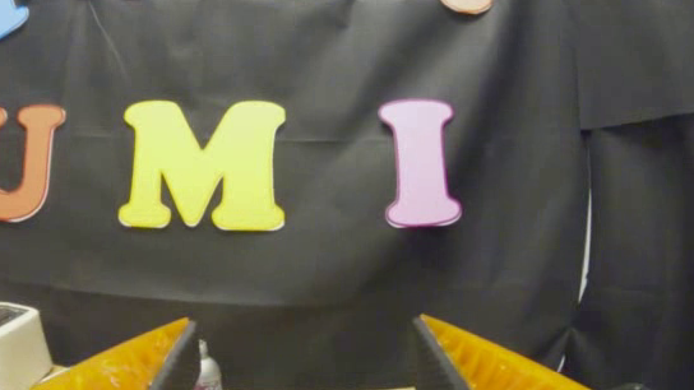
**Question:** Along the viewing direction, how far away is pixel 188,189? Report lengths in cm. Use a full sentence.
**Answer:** The camera is separated from pixel 188,189 by 81.4 cm.

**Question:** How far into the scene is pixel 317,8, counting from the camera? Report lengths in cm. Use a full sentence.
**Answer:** The distance from the camera to pixel 317,8 is 84.9 cm.

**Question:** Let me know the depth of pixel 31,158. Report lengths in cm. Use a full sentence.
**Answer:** The distance between the camera and pixel 31,158 comes out to 72.2 cm.

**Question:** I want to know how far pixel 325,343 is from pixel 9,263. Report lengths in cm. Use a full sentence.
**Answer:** Pixel 325,343 and pixel 9,263 sit about 77.2 cm from each other.

